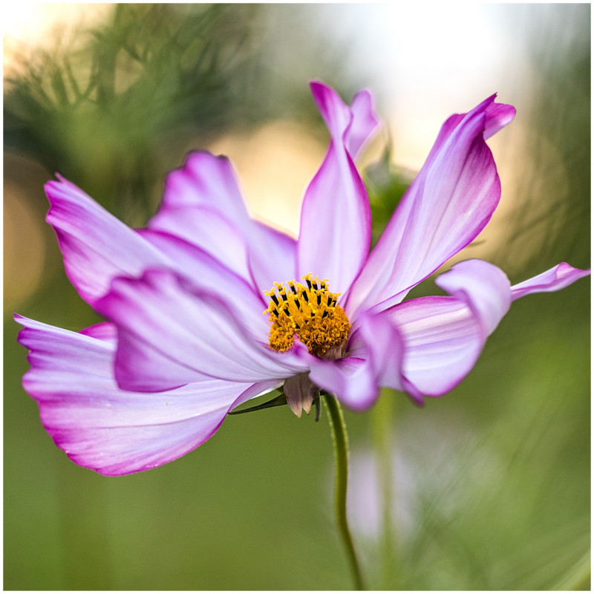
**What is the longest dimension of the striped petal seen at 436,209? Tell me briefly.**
It measures roughly 3 cm.

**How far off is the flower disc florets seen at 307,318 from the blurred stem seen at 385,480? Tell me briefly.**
My estimate is 4 cm.

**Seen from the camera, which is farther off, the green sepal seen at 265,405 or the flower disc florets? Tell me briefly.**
It would be the flower disc florets.

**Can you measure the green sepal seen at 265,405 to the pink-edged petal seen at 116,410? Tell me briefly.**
Close to 2 cm.

